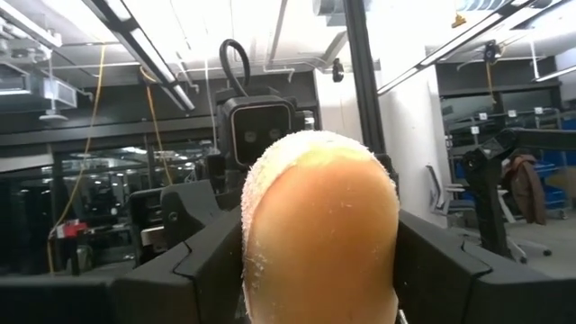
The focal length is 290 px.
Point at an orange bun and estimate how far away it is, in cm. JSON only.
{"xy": [320, 206], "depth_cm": 7.6}
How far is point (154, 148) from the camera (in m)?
4.425
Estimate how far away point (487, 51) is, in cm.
455.0
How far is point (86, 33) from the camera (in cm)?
350.1
